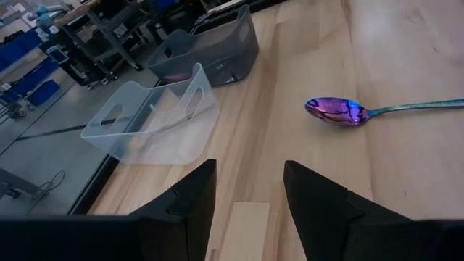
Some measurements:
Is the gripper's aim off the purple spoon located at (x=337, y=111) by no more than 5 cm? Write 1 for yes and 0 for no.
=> 0
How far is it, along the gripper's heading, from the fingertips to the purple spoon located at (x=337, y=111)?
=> roughly 15.0 cm
